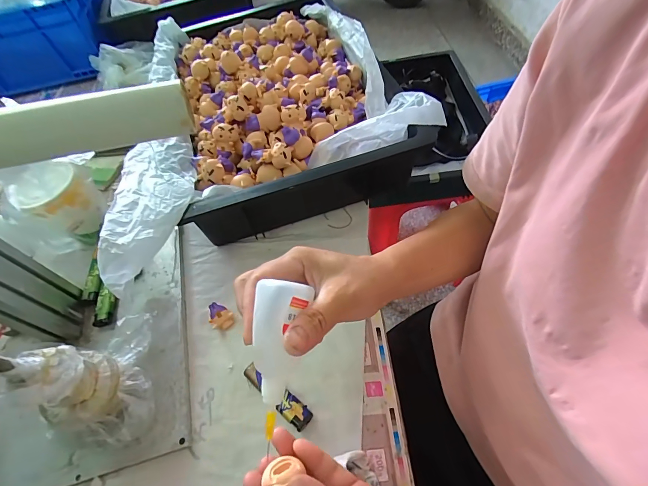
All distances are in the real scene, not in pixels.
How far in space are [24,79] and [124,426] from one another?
30.92 inches

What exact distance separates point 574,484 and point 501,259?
179 millimetres

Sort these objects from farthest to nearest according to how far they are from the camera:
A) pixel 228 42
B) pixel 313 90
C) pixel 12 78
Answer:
pixel 12 78 → pixel 228 42 → pixel 313 90

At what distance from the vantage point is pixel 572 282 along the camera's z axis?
0.226 metres

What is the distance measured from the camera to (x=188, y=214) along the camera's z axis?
0.365 metres

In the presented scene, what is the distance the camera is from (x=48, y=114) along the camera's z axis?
123mm

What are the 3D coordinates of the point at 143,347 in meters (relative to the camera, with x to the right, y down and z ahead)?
(-0.185, 0.107, 0.350)

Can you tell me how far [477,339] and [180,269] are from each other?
1.175 ft

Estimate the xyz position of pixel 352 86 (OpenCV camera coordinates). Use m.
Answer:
(0.043, -0.233, 0.508)

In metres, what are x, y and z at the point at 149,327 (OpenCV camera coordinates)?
(-0.191, 0.092, 0.372)

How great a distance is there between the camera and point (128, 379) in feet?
1.091

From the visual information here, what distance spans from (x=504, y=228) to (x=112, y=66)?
68.8 centimetres

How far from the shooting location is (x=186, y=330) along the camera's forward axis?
0.388 m

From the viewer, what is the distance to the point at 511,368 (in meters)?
0.318

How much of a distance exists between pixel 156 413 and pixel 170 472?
0.178ft

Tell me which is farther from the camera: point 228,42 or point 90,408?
point 228,42

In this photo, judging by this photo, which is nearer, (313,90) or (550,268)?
(550,268)

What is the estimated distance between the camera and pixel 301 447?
265mm

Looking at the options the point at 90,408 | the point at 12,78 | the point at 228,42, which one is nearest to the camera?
the point at 90,408

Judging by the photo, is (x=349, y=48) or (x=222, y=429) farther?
(x=349, y=48)

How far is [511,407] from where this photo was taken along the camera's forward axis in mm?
319

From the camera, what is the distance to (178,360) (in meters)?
0.361

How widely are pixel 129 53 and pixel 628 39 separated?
2.353 ft
